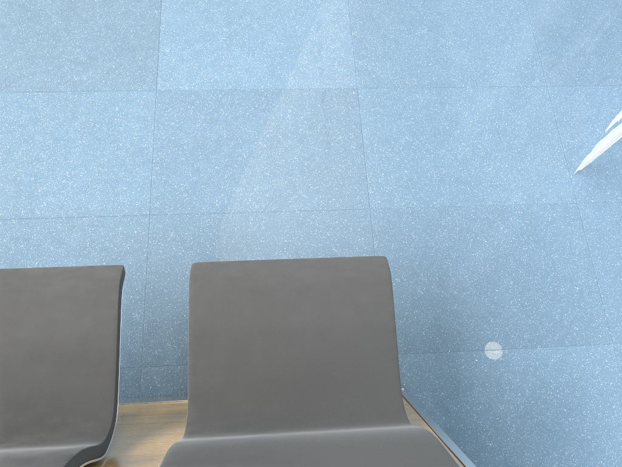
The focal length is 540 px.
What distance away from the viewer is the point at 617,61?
2.14 m

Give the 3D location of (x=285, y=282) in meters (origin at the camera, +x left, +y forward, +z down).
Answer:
(0.06, 1.30, 0.12)

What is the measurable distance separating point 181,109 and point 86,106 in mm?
334

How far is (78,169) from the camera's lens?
1.83 meters

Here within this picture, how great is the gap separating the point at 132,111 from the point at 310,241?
2.62 ft

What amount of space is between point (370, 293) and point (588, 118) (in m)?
1.29

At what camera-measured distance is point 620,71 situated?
2.12 metres

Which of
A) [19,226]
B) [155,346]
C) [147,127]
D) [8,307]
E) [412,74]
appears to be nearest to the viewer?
[8,307]

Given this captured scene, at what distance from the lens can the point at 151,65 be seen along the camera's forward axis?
200cm

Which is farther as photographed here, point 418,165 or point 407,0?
point 407,0

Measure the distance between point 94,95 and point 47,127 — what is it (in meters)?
0.20

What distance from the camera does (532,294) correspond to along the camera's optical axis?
69.4 inches

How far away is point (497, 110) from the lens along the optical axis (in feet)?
6.62

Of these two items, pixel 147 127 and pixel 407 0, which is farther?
pixel 407 0

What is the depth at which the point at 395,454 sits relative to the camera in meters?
0.92

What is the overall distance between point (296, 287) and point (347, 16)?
1.31 metres

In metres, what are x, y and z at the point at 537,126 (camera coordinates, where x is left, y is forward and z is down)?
(-0.84, 2.00, -0.40)

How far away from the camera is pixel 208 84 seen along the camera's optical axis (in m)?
1.98

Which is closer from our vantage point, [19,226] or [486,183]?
[19,226]

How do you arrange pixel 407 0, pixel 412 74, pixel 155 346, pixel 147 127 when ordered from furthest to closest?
pixel 407 0 > pixel 412 74 > pixel 147 127 > pixel 155 346

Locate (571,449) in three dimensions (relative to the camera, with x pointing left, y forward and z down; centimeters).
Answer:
(-77, 160, 64)

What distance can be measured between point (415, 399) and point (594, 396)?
559 millimetres

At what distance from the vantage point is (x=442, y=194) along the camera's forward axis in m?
1.88
